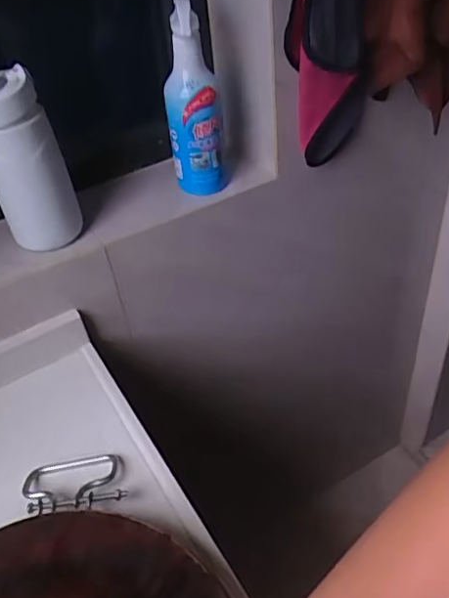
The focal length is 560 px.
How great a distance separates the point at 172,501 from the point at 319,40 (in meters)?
0.49

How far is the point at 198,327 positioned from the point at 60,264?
10.45 inches

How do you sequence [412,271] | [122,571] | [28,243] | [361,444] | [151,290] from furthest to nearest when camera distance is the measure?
1. [361,444]
2. [412,271]
3. [151,290]
4. [28,243]
5. [122,571]

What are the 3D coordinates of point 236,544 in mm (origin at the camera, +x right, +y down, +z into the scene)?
(27, 561, 1277)

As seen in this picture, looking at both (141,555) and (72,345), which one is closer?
(141,555)

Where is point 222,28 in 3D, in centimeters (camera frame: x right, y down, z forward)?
(-0.2, -32.5, 66.7)

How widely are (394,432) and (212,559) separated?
94.4 cm

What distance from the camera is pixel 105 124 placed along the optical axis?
84.0 cm

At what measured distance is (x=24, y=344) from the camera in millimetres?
653

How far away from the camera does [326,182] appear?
784 millimetres

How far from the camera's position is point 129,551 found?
1.469 feet

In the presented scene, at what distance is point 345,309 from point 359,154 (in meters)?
0.34

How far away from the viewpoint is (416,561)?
0.29 metres

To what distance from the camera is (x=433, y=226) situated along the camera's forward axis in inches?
39.87

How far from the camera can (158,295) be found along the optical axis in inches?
29.76

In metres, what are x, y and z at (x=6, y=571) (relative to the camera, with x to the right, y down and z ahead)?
(-0.174, 0.218, 0.450)

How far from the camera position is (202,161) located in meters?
0.68

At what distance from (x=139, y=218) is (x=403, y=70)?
1.306ft

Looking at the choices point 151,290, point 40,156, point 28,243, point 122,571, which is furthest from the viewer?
point 151,290

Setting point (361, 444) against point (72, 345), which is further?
point (361, 444)

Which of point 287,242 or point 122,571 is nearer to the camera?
point 122,571

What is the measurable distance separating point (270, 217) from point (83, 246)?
25.7 centimetres

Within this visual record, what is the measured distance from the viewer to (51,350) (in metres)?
0.67
